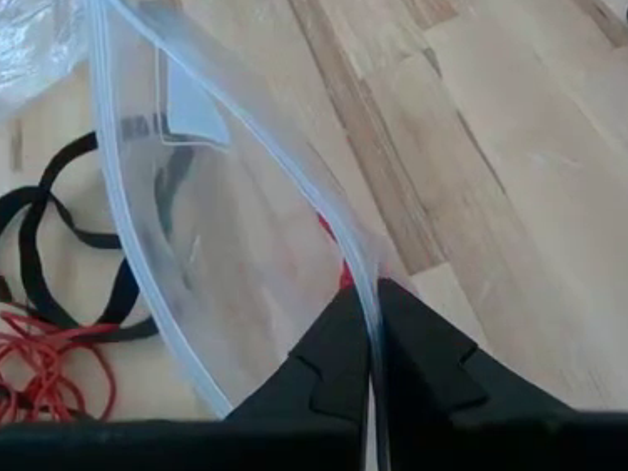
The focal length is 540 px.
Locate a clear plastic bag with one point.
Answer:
[211, 232]

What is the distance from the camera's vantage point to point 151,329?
0.269 metres

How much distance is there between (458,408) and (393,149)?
0.748ft

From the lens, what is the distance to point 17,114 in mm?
384

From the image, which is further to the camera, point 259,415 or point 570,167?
point 570,167

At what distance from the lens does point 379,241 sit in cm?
25.9

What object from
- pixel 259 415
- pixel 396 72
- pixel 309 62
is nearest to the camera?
pixel 259 415

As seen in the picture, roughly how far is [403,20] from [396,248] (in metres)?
0.145

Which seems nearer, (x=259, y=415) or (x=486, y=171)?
(x=259, y=415)

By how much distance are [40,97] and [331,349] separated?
1.265 ft

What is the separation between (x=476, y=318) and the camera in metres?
0.230

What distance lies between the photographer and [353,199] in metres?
0.272

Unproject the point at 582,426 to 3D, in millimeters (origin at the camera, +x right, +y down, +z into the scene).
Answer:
(17, 12, 36)

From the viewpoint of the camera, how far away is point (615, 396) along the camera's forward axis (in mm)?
204

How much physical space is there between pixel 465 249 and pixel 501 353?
0.158 ft

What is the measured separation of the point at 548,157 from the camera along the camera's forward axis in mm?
251

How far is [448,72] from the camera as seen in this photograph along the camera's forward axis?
0.944 feet

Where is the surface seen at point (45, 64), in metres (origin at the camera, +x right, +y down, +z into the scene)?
(-0.200, -0.128, 0.398)
